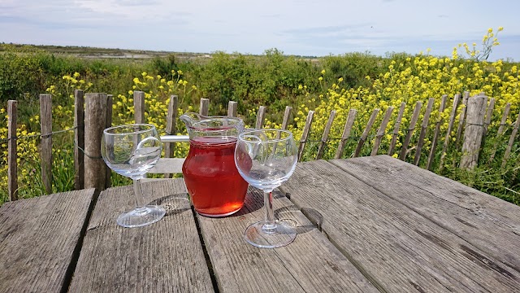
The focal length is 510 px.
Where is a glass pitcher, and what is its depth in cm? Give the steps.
Position in the image: (213, 164)
Opposite edges: (208, 116), (218, 216)
Apparent size = sqrt((218 - 208)**2 + (216 - 116)**2) = 100 px
Actual size ~ 13.4 cm
Distance = focal length * actual size / apparent size = 510 * 13.4 / 100 = 68.3 cm
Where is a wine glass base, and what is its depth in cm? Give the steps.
Position in the image: (270, 234)
Opposite edges: (244, 234), (295, 233)
Apparent size = sqrt((295 - 244)**2 + (234 - 233)**2) = 51 px
Actual size ~ 6.5 cm
Distance = focal length * actual size / apparent size = 510 * 6.5 / 51 = 65.0 cm
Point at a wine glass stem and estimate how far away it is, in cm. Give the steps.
Position in the image: (269, 213)
Opposite edges: (268, 191), (270, 233)
Apparent size = sqrt((270 - 268)**2 + (233 - 191)**2) = 42 px
Actual size ~ 5.3 cm
Distance = focal length * actual size / apparent size = 510 * 5.3 / 42 = 64.4 cm
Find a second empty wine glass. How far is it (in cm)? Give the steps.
Position in the image: (266, 176)
Opposite edges: (264, 129), (270, 247)
Apparent size = sqrt((270 - 264)**2 + (247 - 129)**2) = 118 px
Actual size ~ 14.5 cm
Distance = focal length * actual size / apparent size = 510 * 14.5 / 118 = 62.7 cm
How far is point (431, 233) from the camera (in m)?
0.659
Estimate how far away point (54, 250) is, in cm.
63.2
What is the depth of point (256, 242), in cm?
63.0
